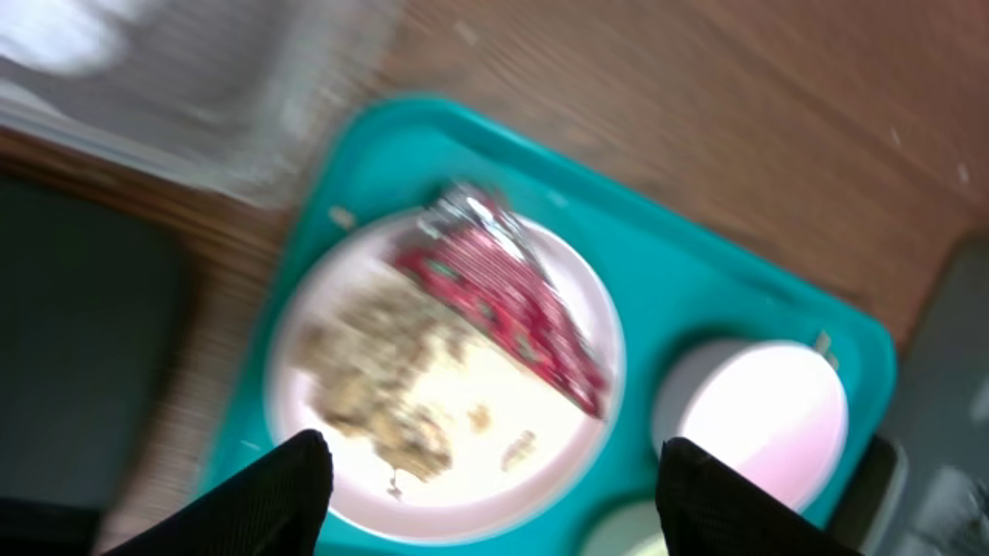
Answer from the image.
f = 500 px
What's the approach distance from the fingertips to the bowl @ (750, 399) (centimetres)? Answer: 17.9cm
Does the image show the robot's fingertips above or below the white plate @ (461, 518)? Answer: Above
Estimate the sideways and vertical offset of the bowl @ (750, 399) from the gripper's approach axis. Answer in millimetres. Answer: Right 160mm and down 134mm
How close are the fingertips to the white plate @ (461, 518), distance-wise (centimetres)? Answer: 22.5cm
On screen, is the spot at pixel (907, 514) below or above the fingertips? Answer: Below
